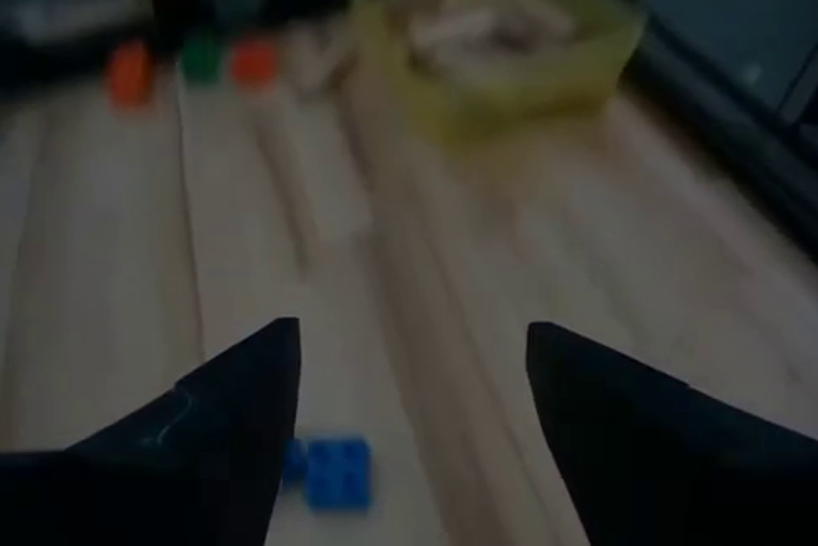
From the tips of the fingers, how far is it to the small blue four-stud plastic brick at (338, 456)?
Approx. 19.8 centimetres.
